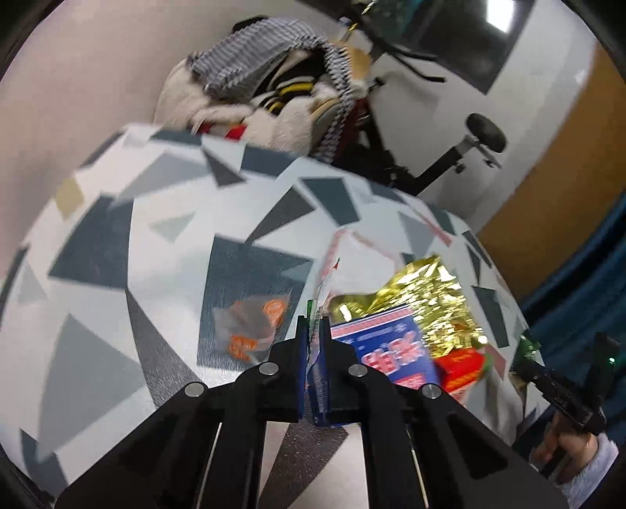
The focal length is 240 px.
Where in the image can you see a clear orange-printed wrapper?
[250, 325]

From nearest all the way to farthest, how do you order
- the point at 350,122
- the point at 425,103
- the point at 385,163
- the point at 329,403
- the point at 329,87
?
the point at 329,403, the point at 329,87, the point at 350,122, the point at 385,163, the point at 425,103

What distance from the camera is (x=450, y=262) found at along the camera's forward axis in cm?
42.3

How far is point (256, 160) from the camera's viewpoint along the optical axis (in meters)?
0.397

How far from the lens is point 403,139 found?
1.114 metres

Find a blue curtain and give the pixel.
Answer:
[587, 282]

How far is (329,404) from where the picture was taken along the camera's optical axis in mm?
65

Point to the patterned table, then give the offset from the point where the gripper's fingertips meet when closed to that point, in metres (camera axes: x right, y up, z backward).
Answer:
(164, 251), offset (-0.152, 0.045, -0.088)

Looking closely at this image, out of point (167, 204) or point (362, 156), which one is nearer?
point (167, 204)

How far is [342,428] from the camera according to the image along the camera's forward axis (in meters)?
0.172

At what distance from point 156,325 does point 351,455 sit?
202 mm

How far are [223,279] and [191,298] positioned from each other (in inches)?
1.53

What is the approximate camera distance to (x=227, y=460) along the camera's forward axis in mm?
38

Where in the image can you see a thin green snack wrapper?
[318,313]

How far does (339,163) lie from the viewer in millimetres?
1018

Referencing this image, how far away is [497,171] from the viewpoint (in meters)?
0.887

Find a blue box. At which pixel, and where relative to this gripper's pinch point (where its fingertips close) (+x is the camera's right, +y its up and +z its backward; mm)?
(387, 356), offset (56, -35, -29)

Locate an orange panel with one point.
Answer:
[560, 165]

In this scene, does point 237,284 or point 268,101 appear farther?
point 268,101

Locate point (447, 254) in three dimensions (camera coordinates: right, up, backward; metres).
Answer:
(0.278, 0.012, -0.437)

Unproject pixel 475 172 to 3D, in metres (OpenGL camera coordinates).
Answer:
(0.842, 0.451, -0.965)

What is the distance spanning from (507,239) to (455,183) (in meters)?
0.612

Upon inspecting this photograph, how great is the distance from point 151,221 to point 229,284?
0.125 metres
